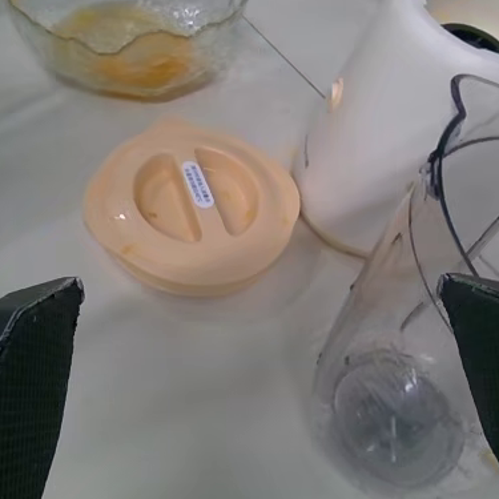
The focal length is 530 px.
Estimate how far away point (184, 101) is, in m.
0.41
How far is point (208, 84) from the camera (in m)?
0.43
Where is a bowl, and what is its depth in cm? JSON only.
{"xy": [123, 3], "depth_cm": 44.9}
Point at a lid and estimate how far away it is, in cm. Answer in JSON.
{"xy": [193, 216], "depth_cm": 32.3}
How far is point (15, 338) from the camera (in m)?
0.07
